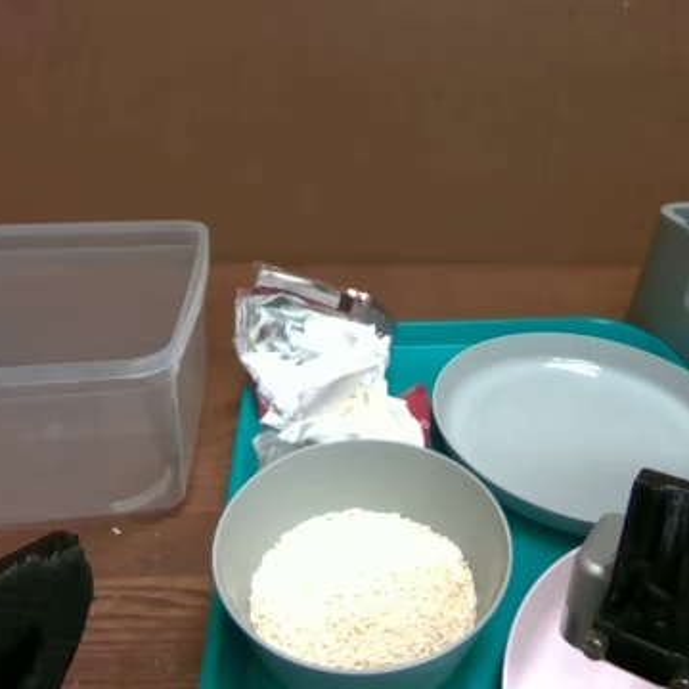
(1) How far ahead of the fingertips is the bowl seen at (370, 475), measured along the gripper's pointing direction?
Solution: 17.4 cm.
(2) How far ahead of the fingertips is the foil wrapper seen at (314, 328), measured along the gripper's pointing direction?
Solution: 28.4 cm.
(3) Give me the side offset to the bowl seen at (370, 475), measured from the fingertips.
Solution: 0.8 cm to the left.
(4) To get my fingers lined up with the foil wrapper seen at (314, 328), which way and how far do I move sideways?
Solution: 4.6 cm to the left.
